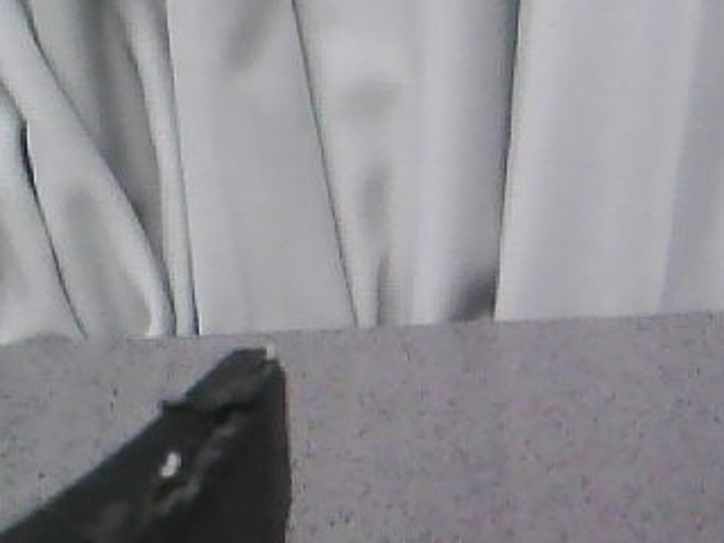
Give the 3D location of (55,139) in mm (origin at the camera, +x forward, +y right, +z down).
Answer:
(550, -144, -64)

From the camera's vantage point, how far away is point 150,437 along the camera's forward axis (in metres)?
0.095

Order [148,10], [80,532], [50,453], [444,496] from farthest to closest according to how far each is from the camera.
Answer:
[148,10] → [50,453] → [444,496] → [80,532]

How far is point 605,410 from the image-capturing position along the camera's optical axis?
19.56 inches

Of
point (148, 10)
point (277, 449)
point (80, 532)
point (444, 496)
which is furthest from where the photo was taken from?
point (148, 10)

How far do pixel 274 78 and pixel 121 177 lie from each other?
0.100 m

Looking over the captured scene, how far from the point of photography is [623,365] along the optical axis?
1.743 feet

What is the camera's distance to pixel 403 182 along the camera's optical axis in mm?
559

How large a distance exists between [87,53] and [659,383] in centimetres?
31.6

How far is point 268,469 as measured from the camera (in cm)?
10.4

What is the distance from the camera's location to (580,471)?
1.492ft

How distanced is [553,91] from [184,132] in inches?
6.86

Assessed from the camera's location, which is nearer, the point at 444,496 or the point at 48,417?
the point at 444,496

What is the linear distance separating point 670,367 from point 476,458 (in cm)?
12.1

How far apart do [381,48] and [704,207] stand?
0.181 m

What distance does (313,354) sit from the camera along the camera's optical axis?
55.9 centimetres

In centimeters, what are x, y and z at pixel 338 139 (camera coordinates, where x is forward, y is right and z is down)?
(55.3, -1.2, -6.5)

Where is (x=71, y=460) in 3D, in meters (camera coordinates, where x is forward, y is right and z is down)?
(0.486, -0.116, 0.075)

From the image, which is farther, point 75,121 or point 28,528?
point 75,121

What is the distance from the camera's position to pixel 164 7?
0.552 meters

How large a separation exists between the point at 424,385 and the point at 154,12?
0.733 feet

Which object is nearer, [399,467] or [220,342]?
[399,467]

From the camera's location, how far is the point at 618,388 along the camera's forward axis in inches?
20.25
